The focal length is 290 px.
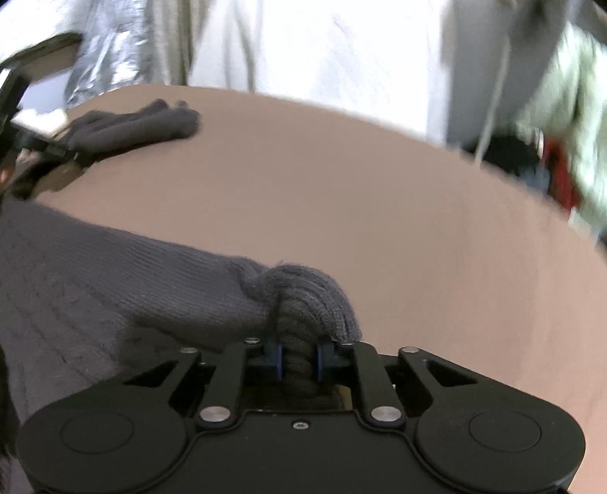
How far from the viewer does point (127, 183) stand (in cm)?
25.5

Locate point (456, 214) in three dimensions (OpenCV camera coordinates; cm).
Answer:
(14.0, -3.1, 23.8)

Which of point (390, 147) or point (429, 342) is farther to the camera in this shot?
point (390, 147)

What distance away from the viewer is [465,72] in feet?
1.95

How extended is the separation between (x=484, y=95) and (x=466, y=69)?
8.8 centimetres

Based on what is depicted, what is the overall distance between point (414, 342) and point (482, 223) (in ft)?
0.51

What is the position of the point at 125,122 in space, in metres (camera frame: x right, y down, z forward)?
(-0.233, -0.168, 0.302)

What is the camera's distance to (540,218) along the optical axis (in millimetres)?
257

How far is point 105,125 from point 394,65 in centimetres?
60.0

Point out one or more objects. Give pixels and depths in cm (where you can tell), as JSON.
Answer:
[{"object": "dark grey knitted sweater", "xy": [109, 275]}, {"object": "smooth brown sheet", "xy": [381, 212], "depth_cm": 23.2}]

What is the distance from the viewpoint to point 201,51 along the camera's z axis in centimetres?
79.5

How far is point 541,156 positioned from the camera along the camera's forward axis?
0.56 m

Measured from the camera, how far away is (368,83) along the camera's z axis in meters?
0.60

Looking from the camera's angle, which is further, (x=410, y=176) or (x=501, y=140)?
(x=501, y=140)

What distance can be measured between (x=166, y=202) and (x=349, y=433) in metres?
0.23

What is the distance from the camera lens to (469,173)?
307 mm

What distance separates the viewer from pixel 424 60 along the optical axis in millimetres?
535

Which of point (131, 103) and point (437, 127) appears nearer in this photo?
point (131, 103)
